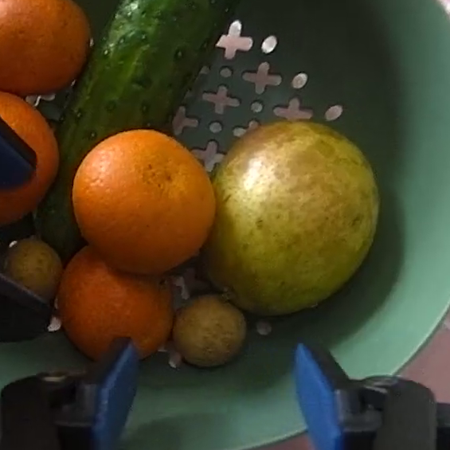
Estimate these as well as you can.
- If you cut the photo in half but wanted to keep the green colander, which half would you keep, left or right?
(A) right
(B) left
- (A) right
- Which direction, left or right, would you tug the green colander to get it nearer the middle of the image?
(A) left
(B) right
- (A) left
